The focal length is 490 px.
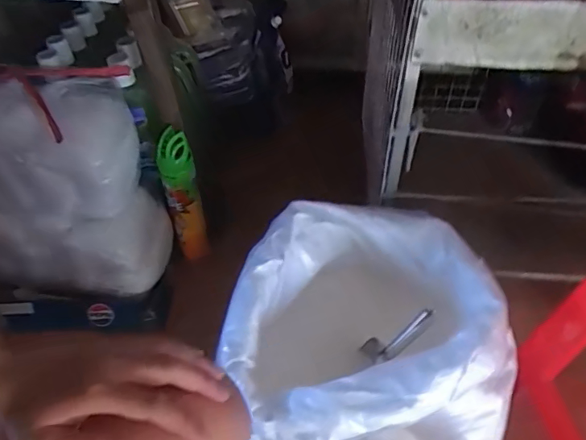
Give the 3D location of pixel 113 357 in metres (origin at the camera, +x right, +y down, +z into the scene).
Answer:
(-0.146, 0.112, 0.402)

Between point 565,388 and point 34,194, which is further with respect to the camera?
point 565,388

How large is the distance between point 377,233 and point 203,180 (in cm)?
98.3

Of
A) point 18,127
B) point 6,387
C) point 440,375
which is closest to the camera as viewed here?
point 6,387

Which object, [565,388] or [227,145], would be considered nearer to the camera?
[565,388]

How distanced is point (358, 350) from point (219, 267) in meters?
0.38

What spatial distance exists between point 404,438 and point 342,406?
104 mm

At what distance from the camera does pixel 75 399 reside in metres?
0.37

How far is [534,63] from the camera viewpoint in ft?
1.98

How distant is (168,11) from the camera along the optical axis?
1.18 metres

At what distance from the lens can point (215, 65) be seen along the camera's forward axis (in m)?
1.22

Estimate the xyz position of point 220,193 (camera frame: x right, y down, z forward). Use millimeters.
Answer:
(-241, -90, 1651)

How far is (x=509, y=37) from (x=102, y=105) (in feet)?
2.05

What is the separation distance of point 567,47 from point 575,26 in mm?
27

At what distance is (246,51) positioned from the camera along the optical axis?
3.972 feet

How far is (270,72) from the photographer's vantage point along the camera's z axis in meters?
1.34

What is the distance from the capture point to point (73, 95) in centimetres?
82.3

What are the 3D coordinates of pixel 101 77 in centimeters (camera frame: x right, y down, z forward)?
(-32.9, -24.4, 85.0)

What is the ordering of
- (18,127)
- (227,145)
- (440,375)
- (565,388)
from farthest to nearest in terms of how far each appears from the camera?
1. (227,145)
2. (565,388)
3. (18,127)
4. (440,375)

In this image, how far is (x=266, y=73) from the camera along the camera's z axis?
52.78 inches

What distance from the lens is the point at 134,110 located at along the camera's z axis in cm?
91.3

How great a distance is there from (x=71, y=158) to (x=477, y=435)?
72.2 centimetres
